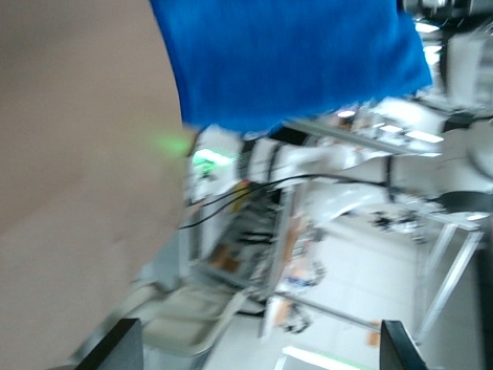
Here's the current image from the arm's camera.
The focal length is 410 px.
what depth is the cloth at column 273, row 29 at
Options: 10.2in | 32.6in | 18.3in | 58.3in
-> 10.2in
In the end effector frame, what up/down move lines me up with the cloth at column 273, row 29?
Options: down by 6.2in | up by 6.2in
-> up by 6.2in
